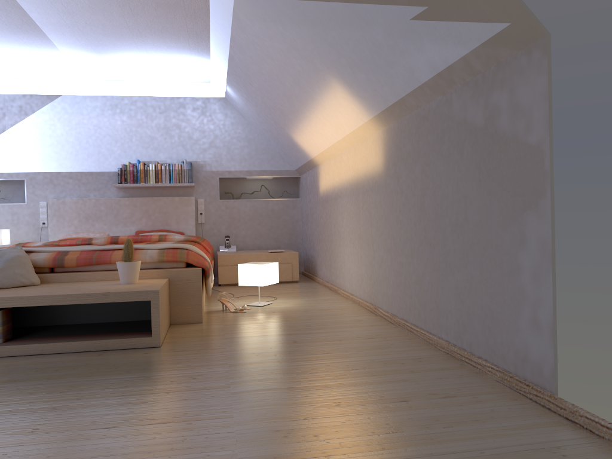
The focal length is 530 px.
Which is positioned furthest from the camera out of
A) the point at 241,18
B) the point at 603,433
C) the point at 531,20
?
the point at 241,18

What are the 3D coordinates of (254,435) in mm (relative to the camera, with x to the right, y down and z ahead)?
(-155, 626, 1611)

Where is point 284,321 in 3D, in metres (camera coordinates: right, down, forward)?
(-0.14, 0.60, 3.46)

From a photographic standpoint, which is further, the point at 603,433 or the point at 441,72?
the point at 441,72

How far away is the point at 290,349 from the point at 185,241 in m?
2.92

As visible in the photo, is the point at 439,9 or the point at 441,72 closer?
the point at 439,9

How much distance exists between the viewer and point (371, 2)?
2398 mm

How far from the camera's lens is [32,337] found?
2889mm

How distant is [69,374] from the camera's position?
234 centimetres

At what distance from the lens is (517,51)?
1915 millimetres

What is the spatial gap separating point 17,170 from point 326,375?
209 inches

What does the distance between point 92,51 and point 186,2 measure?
62.7 inches

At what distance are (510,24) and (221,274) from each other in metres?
4.22

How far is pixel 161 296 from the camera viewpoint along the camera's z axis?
291 centimetres

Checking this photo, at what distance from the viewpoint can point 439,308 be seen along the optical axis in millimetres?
2647

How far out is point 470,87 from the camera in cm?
227

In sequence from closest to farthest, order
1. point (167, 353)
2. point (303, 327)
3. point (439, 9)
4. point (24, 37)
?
point (439, 9)
point (167, 353)
point (303, 327)
point (24, 37)

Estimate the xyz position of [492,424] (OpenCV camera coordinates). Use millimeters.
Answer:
(578, 604, 1641)

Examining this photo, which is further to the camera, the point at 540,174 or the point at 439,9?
the point at 439,9

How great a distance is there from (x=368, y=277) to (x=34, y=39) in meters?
3.73

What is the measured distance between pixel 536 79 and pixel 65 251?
9.91 feet

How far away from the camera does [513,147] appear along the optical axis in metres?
1.96

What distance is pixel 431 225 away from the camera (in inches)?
107
